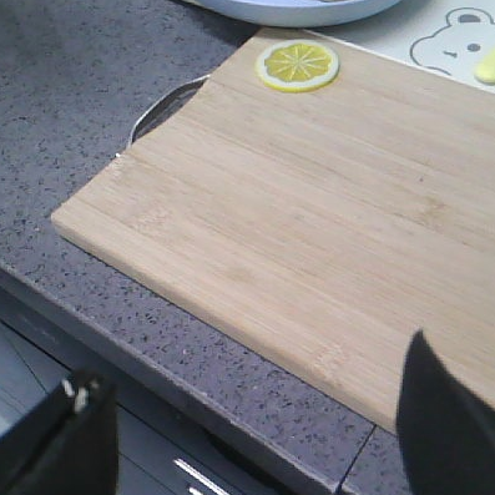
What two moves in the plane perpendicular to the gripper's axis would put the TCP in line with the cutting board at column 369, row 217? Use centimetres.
6.9cm right / 4.0cm down

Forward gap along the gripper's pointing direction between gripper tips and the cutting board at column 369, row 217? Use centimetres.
23.4cm

